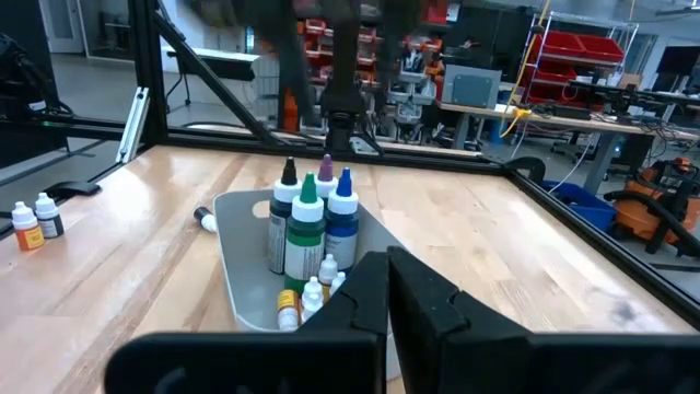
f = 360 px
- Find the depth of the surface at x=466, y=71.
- about 203.6 cm
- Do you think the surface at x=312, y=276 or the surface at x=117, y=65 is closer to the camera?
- the surface at x=312, y=276
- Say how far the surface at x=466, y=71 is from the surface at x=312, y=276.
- about 200.6 cm
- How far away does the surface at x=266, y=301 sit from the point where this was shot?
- about 32.5 cm
